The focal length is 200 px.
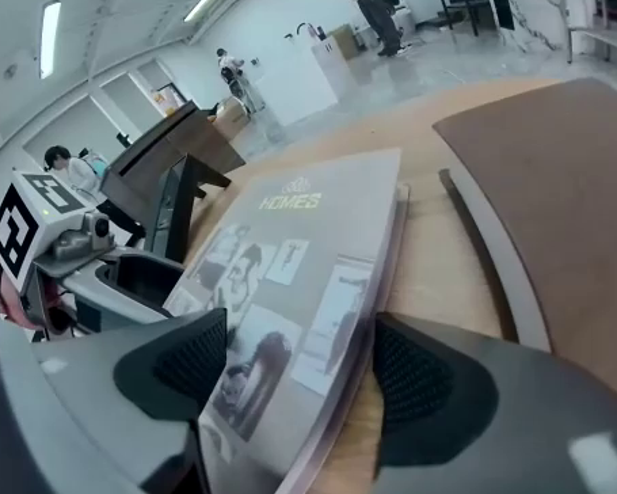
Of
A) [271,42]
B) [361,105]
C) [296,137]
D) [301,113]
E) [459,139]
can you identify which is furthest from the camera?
[271,42]

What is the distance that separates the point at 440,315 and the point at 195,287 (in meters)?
0.166

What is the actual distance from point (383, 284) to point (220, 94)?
6.090 metres

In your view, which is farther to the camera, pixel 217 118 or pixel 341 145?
pixel 217 118

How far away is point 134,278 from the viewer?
169mm

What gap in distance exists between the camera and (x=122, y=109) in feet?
8.090

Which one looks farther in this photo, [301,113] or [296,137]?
[301,113]

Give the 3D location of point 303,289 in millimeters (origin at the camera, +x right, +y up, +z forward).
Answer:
(-3, -22, 103)

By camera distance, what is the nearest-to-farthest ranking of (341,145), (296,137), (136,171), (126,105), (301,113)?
(341,145) → (136,171) → (296,137) → (301,113) → (126,105)

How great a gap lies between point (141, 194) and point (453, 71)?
2201 mm

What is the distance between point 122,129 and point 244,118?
237.2 cm

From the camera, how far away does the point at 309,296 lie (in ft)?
0.324

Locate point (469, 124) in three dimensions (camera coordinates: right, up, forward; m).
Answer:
(0.092, 0.065, 0.084)

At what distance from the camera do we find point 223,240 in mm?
169

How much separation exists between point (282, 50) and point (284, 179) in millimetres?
5512

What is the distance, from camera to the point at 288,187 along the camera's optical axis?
0.535 feet

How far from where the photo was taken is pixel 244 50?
3471 mm

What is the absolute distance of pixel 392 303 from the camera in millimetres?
110

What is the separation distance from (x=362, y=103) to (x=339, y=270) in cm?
171.8

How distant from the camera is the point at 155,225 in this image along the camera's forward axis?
0.303 m

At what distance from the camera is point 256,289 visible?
0.119m

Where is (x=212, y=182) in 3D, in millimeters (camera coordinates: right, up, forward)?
(-183, 118, 350)
